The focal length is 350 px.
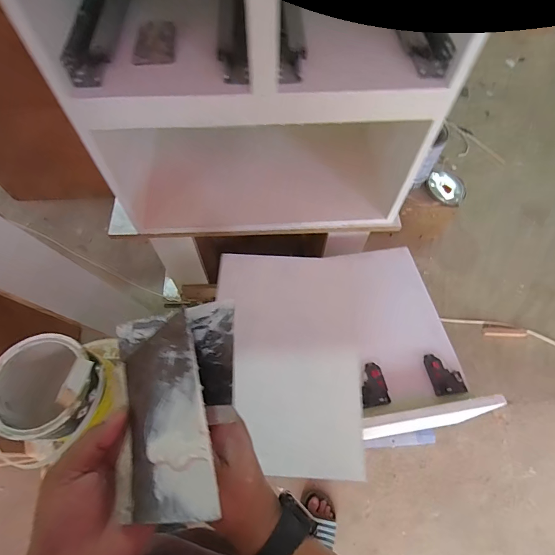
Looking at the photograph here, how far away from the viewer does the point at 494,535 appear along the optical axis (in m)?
1.065

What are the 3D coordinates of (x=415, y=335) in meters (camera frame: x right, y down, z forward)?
(0.309, 0.130, 0.787)

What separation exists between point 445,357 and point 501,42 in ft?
7.391

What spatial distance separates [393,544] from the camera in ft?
3.314

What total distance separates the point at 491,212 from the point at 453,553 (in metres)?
1.328

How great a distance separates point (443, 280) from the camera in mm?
1377

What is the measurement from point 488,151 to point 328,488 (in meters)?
1.643

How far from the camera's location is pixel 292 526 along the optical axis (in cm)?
26.6

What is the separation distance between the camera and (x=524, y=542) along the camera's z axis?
41.71 inches

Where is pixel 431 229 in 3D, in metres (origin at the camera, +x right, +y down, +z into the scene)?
(0.594, -0.187, 1.352)

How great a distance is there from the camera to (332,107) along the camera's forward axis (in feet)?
1.966

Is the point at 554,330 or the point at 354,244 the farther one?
the point at 554,330

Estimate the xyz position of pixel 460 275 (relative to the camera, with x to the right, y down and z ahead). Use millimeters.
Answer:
(744, -9, 1422)

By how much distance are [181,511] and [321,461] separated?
254 mm

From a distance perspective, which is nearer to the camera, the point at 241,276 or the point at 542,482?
the point at 241,276

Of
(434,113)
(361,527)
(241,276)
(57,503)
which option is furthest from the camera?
(361,527)

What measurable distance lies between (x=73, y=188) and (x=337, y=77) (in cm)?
126.7

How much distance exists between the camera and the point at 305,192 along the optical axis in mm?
1058

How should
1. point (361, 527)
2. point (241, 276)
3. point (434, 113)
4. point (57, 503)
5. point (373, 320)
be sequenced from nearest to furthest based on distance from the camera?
point (57, 503)
point (241, 276)
point (434, 113)
point (373, 320)
point (361, 527)

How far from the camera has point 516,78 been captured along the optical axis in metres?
1.947

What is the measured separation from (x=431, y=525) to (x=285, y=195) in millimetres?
1074

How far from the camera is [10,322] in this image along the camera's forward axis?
73.1 cm
